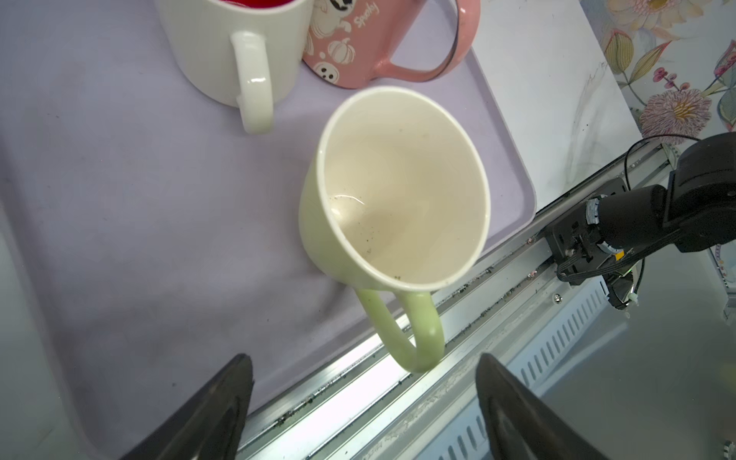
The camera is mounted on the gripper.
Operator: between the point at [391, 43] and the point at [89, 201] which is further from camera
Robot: The point at [391, 43], it's more distant.
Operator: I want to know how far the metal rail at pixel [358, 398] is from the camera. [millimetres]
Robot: About 184 millimetres.
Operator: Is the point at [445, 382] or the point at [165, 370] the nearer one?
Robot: That's the point at [165, 370].
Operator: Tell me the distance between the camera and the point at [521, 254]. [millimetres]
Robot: Somewhere near 278 millimetres.
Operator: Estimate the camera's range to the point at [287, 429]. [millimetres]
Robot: 163 millimetres, roughly.
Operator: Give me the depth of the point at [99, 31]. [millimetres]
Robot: About 162 millimetres from the camera.
